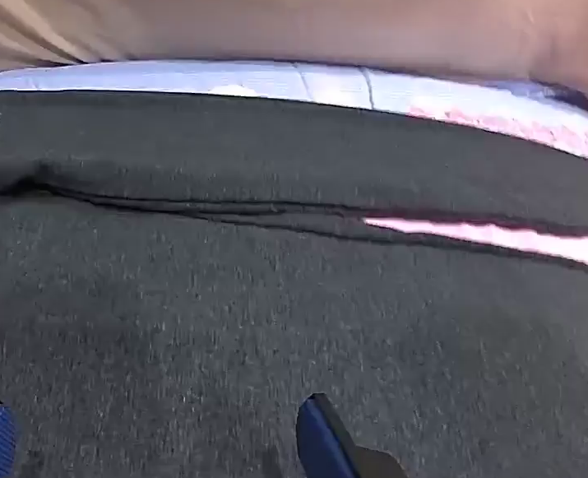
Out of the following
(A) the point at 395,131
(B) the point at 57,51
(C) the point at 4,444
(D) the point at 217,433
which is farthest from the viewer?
(B) the point at 57,51

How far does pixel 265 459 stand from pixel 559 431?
123 mm

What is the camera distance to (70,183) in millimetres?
241

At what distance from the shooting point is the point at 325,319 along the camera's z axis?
0.207 metres

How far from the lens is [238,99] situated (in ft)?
1.258

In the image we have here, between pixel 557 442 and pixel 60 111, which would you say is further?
pixel 60 111

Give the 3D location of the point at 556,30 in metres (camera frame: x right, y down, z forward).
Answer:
(0.306, -0.229, 0.482)

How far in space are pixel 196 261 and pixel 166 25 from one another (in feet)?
0.988

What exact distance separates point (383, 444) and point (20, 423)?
12.3cm

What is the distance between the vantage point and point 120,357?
6.74 inches

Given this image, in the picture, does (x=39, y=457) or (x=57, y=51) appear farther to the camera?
(x=57, y=51)

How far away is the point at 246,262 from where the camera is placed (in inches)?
9.01

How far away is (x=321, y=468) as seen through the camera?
100 mm

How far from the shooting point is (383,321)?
213mm

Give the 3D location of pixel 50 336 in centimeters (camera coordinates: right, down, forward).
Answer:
(-8.9, 3.6, 17.1)

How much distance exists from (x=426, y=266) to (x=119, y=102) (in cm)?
24.9

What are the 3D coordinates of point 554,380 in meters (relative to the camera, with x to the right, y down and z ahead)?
(0.120, 0.058, 0.201)

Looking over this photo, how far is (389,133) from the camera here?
36.8cm

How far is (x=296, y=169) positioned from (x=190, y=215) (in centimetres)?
7.4

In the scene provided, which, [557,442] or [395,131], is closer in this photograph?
[557,442]

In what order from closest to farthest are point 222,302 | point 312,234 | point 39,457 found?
point 39,457 → point 222,302 → point 312,234

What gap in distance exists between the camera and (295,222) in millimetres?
256

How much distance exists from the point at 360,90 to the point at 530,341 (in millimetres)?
301
